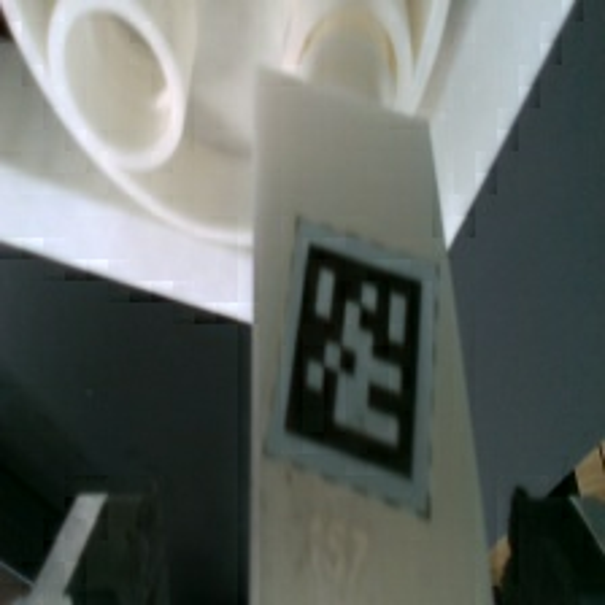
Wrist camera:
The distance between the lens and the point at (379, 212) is 8cm.
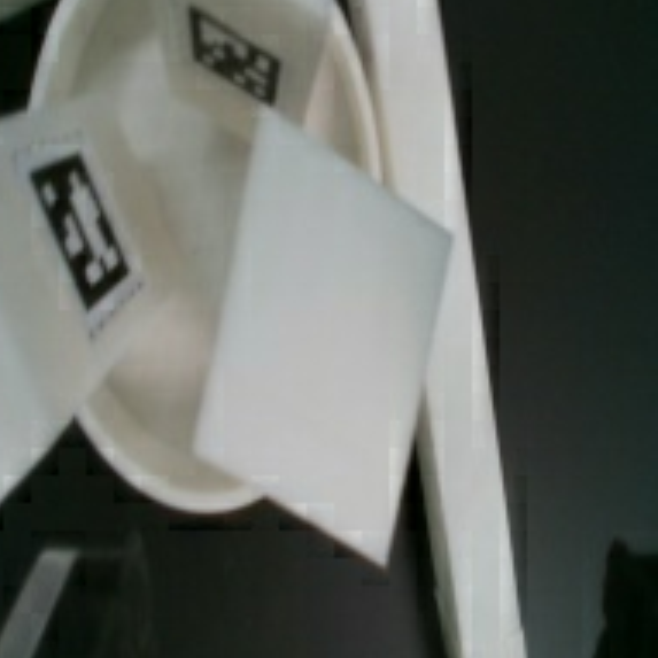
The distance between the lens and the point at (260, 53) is 11cm.
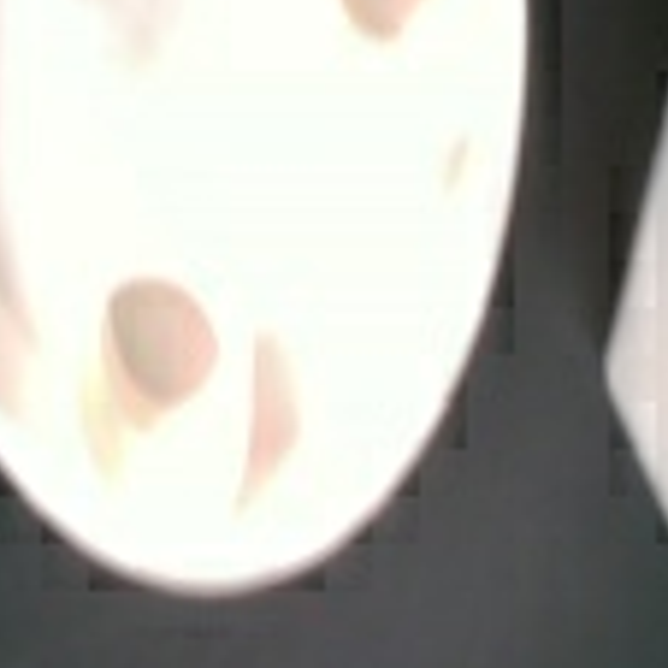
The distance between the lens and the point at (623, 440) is 19cm.
